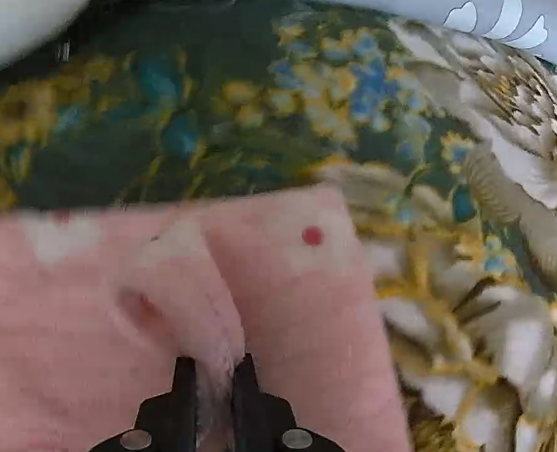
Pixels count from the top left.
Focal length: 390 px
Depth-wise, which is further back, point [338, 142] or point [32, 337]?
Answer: point [338, 142]
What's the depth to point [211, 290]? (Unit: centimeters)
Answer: roughly 11.5 cm
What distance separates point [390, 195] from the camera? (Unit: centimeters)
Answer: roughly 17.7 cm
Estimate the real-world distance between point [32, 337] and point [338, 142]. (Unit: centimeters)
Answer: roughly 15.5 cm
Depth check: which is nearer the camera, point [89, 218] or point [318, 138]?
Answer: point [89, 218]
